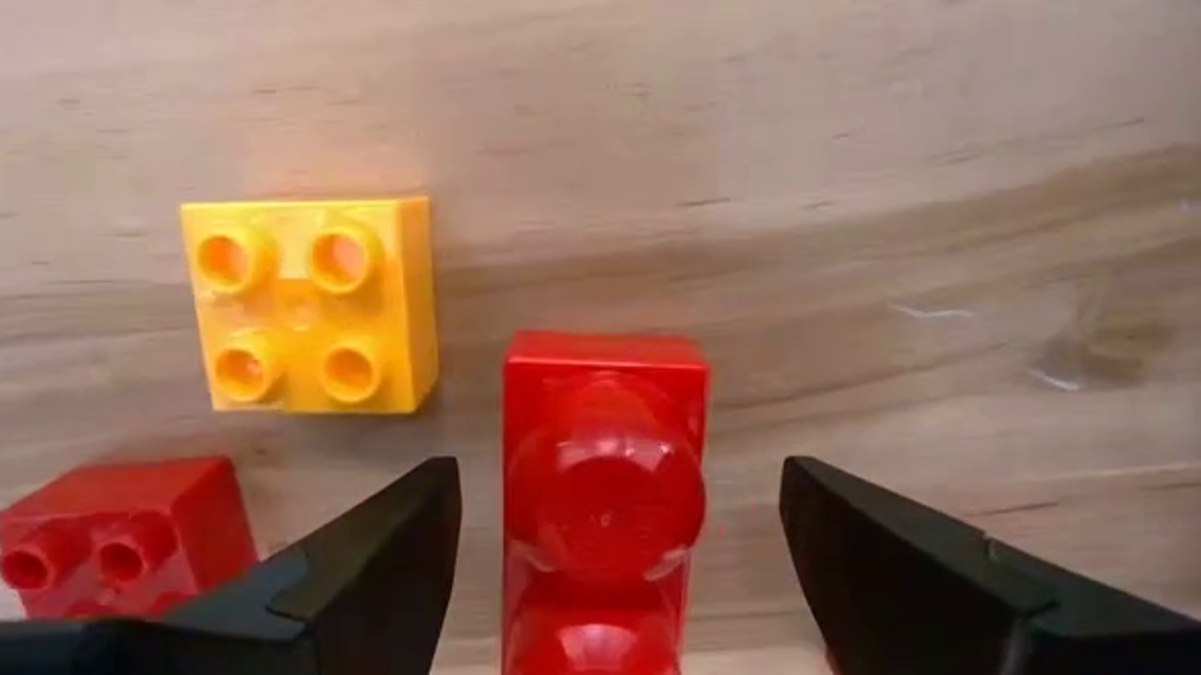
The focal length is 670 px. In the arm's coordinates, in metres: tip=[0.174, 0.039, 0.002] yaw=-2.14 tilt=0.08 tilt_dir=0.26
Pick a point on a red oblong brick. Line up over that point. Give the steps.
Red oblong brick: pixel (602, 520)
Where the gripper would land: (631, 483)
Offset right in the image ≈ -0.005 m
Offset up in the image ≈ 0.008 m, after correcting for the viewing angle (in raw pixels, the point is below the landing spot)
Image right, in the arm's axes = (cos(yaw), sin(yaw)) = (cos(-2.14), sin(-2.14)) = (-0.539, -0.842)
Image up, in the arm's axes = (-sin(yaw), cos(yaw)) = (0.842, -0.539)
Move = offset right · image right + offset up · image up = -0.005 · (-0.539, -0.842) + 0.008 · (0.842, -0.539) = (0.009, 0.000) m
Goal = tip + move = (0.174, 0.039) + (0.009, 0.000) = (0.183, 0.039) m
Distance to move = √(0.009² + 0.000²) = 0.009 m
Already lined up (within 0.02 m)? 0.009 < 0.02, so yes
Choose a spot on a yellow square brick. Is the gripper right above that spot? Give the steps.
Yellow square brick: pixel (309, 303)
Where the gripper would land: (631, 483)
Offset right in the image ≈ -0.047 m
Offset up in the image ≈ 0.031 m
Image right, in the arm's axes = (cos(yaw), sin(yaw)) = (cos(-2.14), sin(-2.14)) = (-0.539, -0.842)
Image up, in the arm's axes = (-sin(yaw), cos(yaw)) = (0.842, -0.539)
Move = offset right · image right + offset up · image up = -0.047 · (-0.539, -0.842) + 0.031 · (0.842, -0.539) = (0.051, 0.023) m
Goal = tip + move = (0.174, 0.039) + (0.051, 0.023) = (0.225, 0.062) m
Distance to move = √(0.051² + 0.023²) = 0.056 m
Lined up (within 0.02 m)? 0.056 ≥ 0.02, so no
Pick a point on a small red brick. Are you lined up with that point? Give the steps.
Small red brick: pixel (115, 536)
Where the gripper would land: (631, 483)
Offset right in the image ≈ -0.084 m
Offset up in the image ≈ -0.008 m
Image right, in the arm's axes = (cos(yaw), sin(yaw)) = (cos(-2.14), sin(-2.14)) = (-0.539, -0.842)
Image up, in the arm's axes = (-sin(yaw), cos(yaw)) = (0.842, -0.539)
Move = offset right · image right + offset up · image up = -0.084 · (-0.539, -0.842) + (-0.008) · (0.842, -0.539) = (0.039, 0.075) m
Goal = tip + move = (0.174, 0.039) + (0.039, 0.075) = (0.213, 0.114) m
Distance to move = √(0.039² + 0.075²) = 0.085 m
Lined up (within 0.02 m)? 0.085 ≥ 0.02, so no
